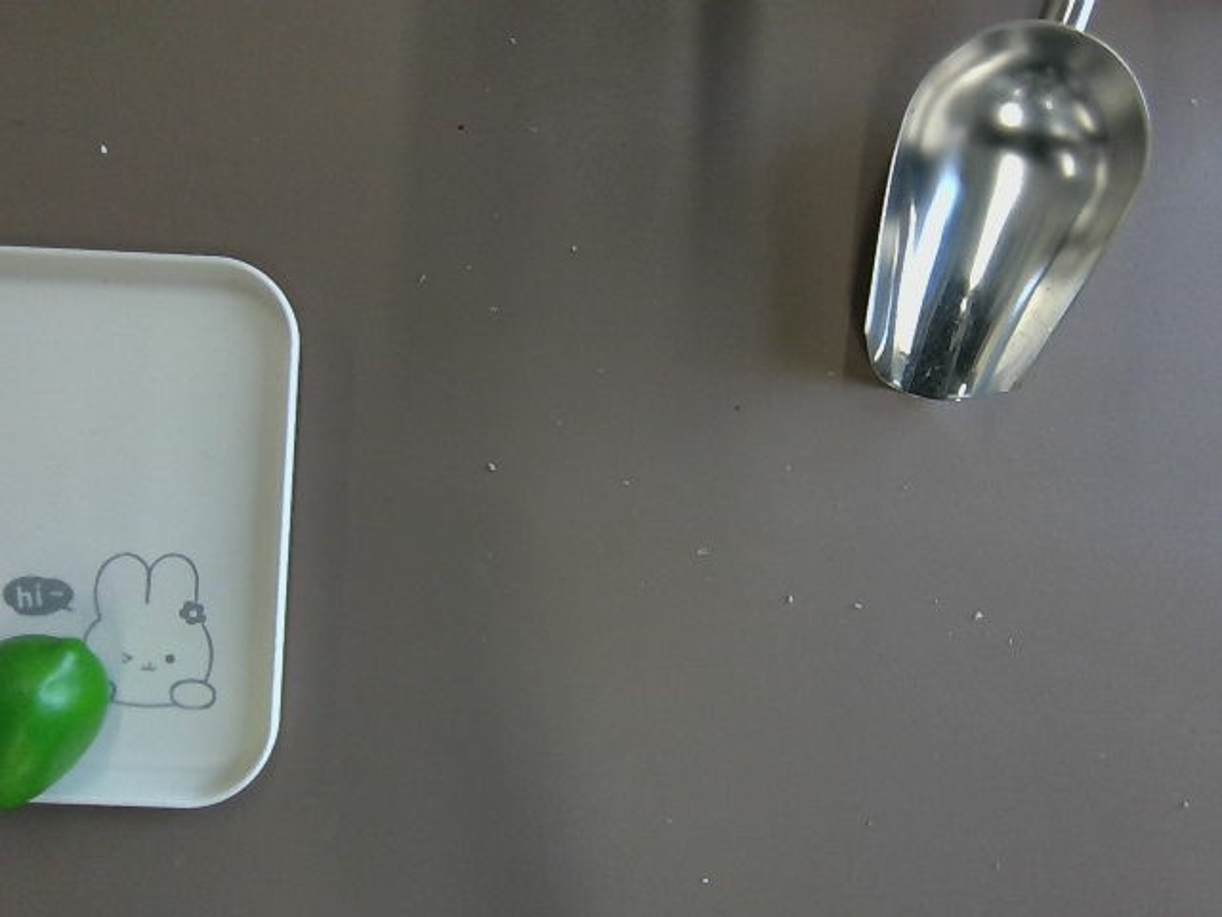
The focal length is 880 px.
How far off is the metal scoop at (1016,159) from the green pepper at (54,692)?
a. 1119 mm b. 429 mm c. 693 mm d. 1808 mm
b
